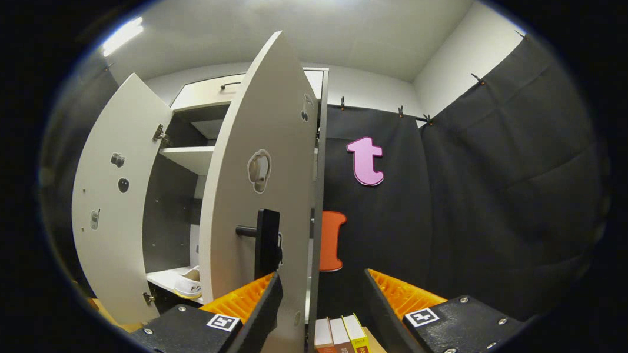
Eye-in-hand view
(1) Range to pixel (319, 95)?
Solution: I'd estimate 463 mm.
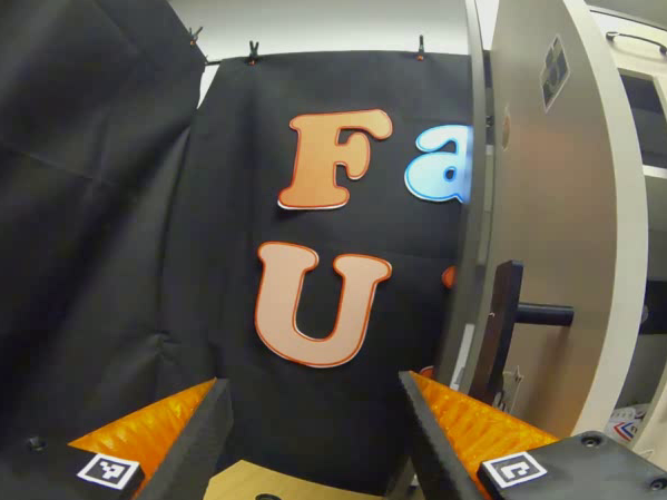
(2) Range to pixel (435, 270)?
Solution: I'd estimate 785 mm.
